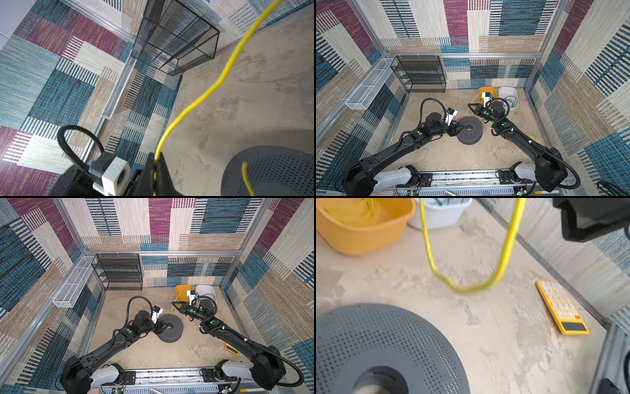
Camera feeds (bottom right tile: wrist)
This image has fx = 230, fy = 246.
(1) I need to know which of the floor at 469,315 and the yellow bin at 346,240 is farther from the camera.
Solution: The floor is deeper.
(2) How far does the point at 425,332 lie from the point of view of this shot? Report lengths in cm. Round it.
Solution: Estimated at 28 centimeters.
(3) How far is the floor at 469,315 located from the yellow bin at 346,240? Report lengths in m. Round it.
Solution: Around 0.23 meters.
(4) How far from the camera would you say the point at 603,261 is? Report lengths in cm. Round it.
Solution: Approximately 63 centimeters.
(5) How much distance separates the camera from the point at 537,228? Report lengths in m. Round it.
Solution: The depth is 0.68 meters.
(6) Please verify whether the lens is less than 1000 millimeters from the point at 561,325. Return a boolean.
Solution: True
